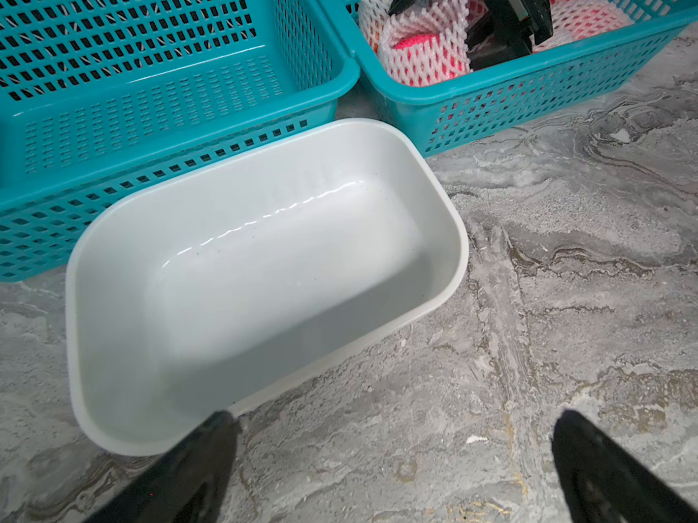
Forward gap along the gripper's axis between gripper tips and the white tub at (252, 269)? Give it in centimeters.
17.6

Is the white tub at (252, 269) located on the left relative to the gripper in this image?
yes

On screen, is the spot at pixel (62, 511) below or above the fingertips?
below

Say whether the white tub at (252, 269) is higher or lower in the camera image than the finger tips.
higher

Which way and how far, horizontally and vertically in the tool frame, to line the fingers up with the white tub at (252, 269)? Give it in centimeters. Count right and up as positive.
-12.2, -5.3

